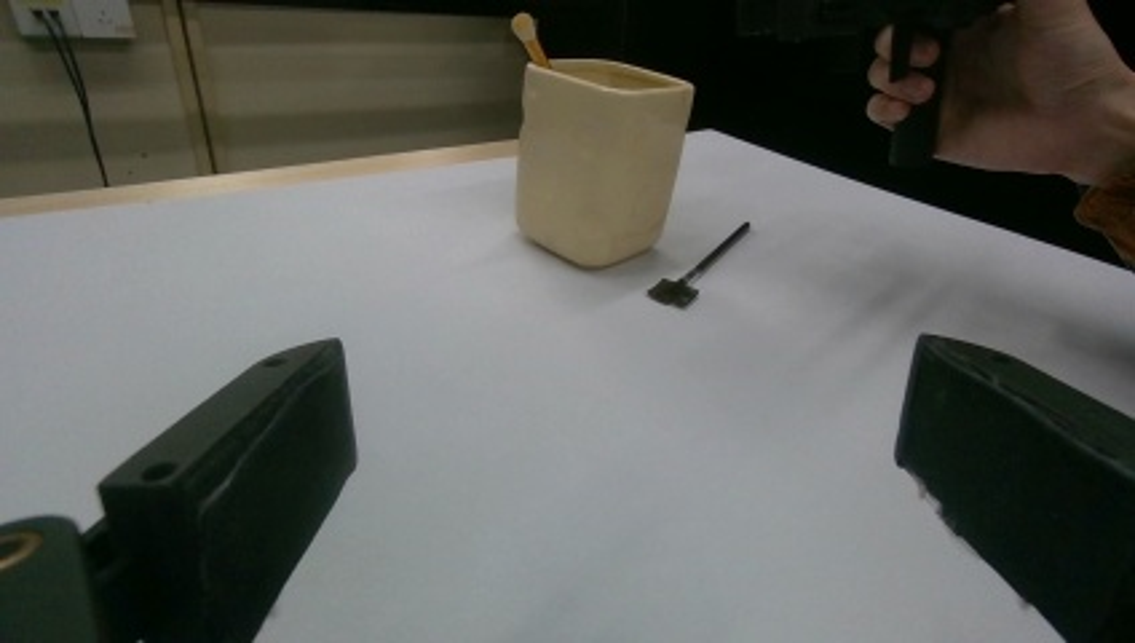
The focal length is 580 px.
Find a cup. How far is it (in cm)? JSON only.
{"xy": [603, 108], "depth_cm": 31.1}
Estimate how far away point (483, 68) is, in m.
1.763
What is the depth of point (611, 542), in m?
0.200
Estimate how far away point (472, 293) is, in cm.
32.9
